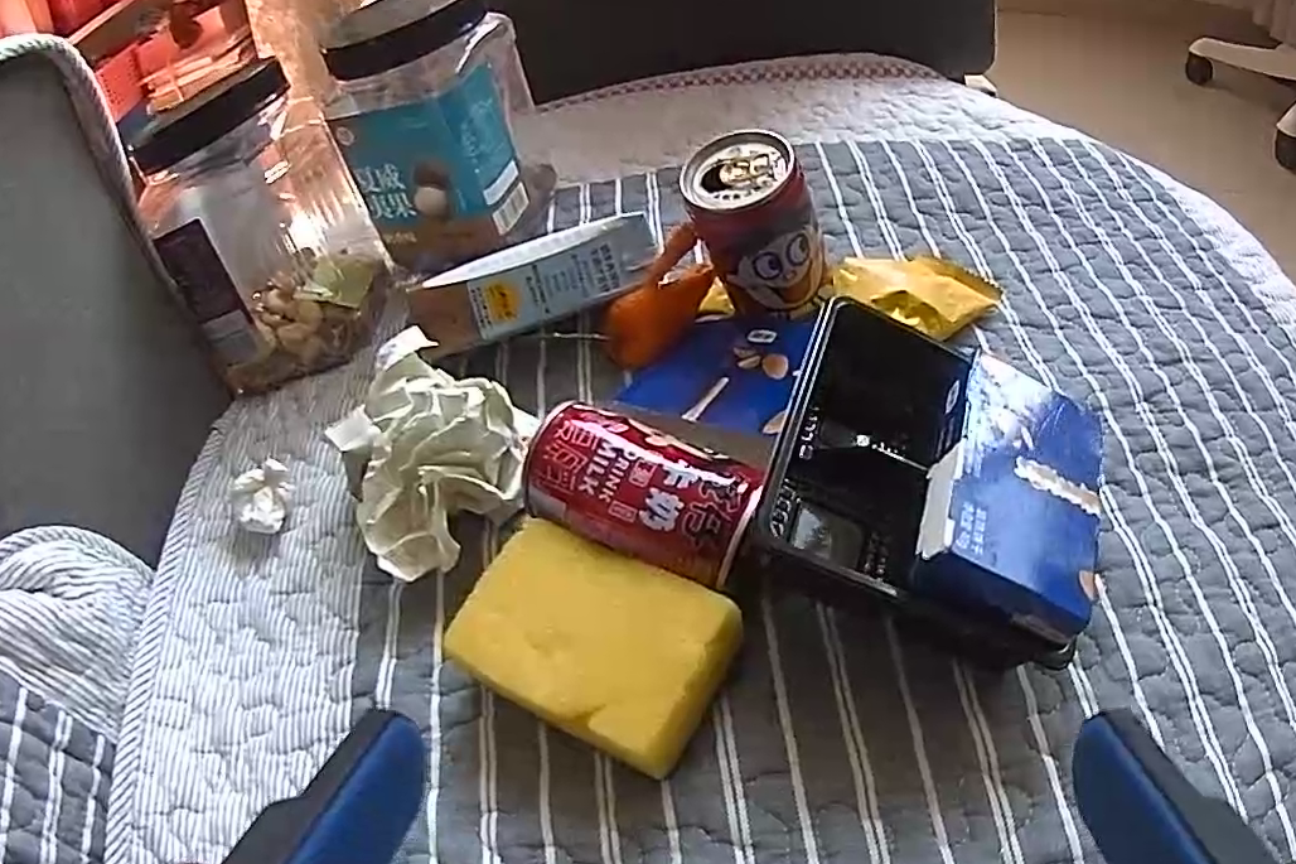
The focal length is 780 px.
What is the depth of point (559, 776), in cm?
24.8
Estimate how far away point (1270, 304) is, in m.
0.365
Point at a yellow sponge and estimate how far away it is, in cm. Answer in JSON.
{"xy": [593, 643], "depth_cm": 24.3}
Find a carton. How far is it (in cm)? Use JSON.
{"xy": [526, 289], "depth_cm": 33.8}
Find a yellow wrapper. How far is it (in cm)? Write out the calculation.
Pixel: (923, 289)
Endpoints: (850, 257), (981, 317)
Size in the image = √((981 − 850)² + (317 − 257)²) = 144 px
Physical size ≈ 7.1 cm
Depth = focal length × physical size ÷ size in the image = 780 × 7.1 ÷ 144 = 38.5 cm
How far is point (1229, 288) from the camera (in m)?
0.376
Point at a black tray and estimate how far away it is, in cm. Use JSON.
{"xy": [845, 529], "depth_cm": 27.0}
